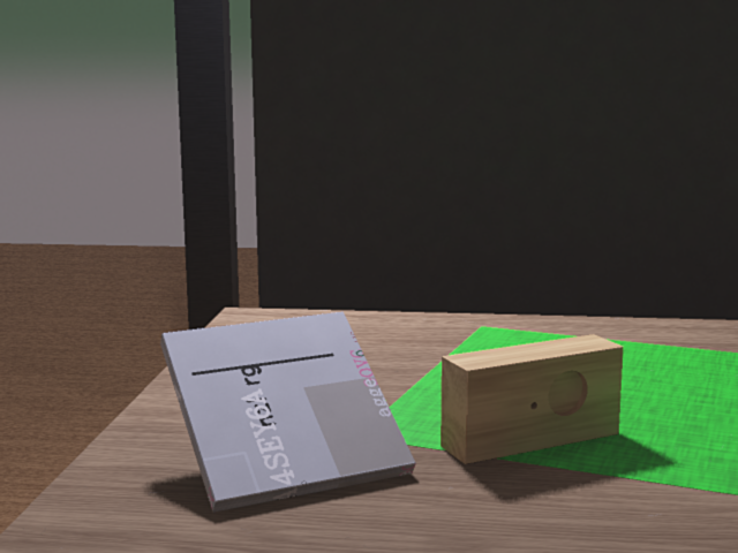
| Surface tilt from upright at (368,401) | 58 deg |
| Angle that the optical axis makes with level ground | 13 deg |
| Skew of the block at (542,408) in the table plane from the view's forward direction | 65 deg |
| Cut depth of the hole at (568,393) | 0.6 cm |
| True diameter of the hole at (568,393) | 3.0 cm |
